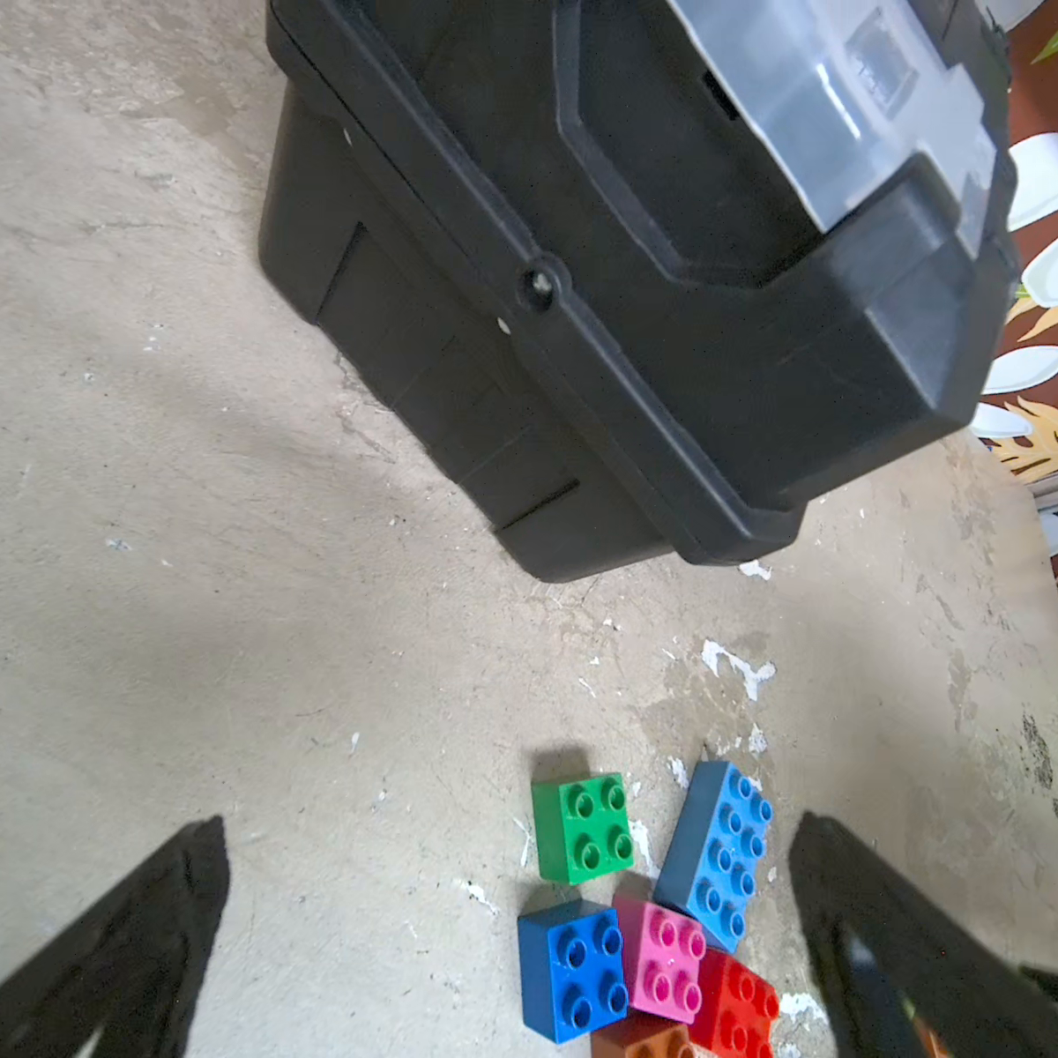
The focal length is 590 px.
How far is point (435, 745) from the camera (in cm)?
21.9
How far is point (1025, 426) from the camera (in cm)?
71.6
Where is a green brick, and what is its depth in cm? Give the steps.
Position in the image: (585, 846)
Endpoints: (537, 836), (628, 824)
Span in pixels = √((628 − 537)² + (836 − 824)²) = 92 px
Physical span ≈ 3.6 cm
Depth = focal length × physical span / span in pixels = 590 × 3.6 / 92 = 23.1 cm
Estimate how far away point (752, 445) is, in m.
0.160
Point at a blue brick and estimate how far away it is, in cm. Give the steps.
Position in the image: (709, 879)
Endpoints: (697, 919), (745, 777)
Span in pixels = √((745 − 697)² + (919 − 777)²) = 150 px
Physical span ≈ 6.2 cm
Depth = focal length × physical span / span in pixels = 590 × 6.2 / 150 = 24.4 cm
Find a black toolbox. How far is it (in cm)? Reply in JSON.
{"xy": [650, 354], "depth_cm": 15.9}
